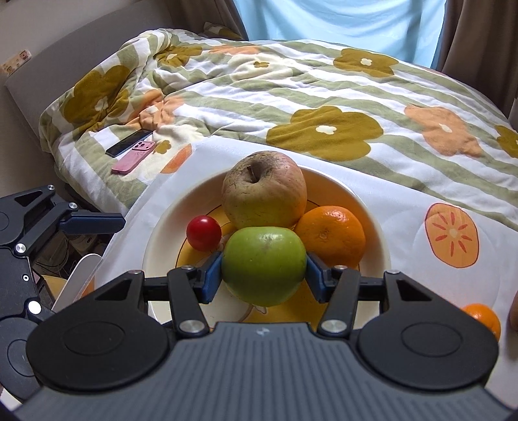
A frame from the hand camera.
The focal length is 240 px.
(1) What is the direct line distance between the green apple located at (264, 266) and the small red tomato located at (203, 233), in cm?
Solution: 9.3
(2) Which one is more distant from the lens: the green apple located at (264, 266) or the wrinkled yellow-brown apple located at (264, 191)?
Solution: wrinkled yellow-brown apple
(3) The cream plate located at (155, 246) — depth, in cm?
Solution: 19.3
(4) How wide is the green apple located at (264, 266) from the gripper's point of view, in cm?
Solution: 4.6
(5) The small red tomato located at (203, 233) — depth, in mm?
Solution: 197
